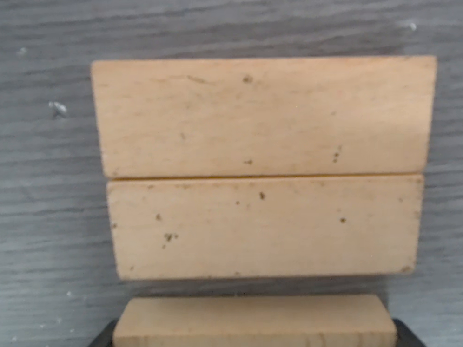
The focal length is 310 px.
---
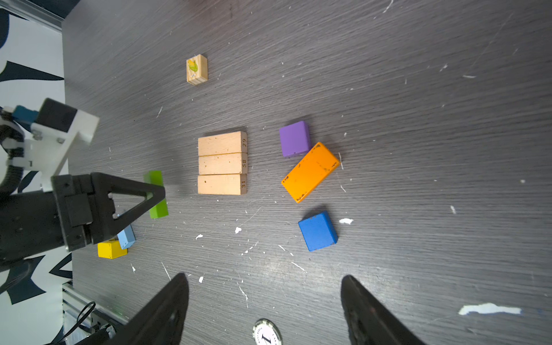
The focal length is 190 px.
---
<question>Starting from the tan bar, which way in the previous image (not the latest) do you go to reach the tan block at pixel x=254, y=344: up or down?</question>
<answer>down</answer>
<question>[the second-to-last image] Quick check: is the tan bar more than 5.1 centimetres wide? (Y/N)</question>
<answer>N</answer>
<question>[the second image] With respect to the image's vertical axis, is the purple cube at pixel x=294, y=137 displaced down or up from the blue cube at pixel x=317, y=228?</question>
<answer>up</answer>
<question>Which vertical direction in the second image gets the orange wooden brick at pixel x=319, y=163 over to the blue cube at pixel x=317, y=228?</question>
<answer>down</answer>
